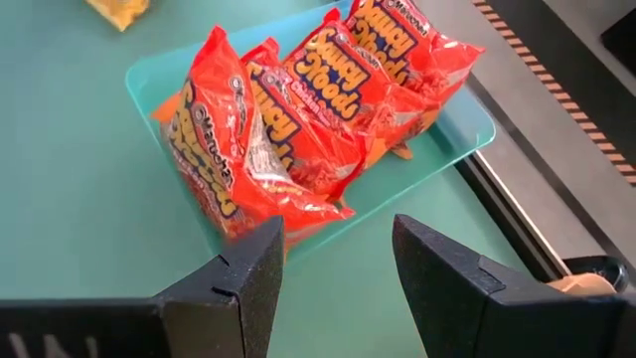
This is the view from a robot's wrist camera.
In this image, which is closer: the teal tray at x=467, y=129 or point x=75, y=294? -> point x=75, y=294
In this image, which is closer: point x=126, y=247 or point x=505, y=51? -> point x=126, y=247
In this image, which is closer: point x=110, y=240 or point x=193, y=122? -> point x=193, y=122
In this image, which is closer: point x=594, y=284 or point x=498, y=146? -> point x=594, y=284
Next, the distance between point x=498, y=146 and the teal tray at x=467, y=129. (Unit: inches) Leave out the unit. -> 54.2
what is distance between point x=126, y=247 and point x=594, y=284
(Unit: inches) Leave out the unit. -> 14.0
